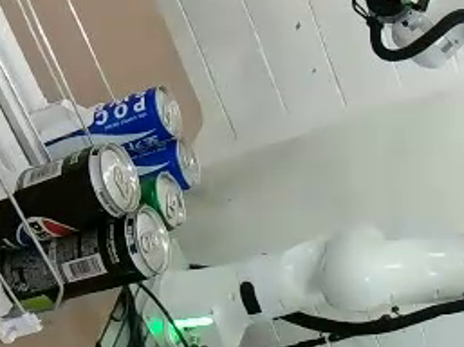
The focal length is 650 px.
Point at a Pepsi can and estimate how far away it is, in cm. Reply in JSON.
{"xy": [139, 121], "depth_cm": 58.2}
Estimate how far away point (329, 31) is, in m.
1.946
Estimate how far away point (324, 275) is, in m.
1.012
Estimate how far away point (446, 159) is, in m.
2.079
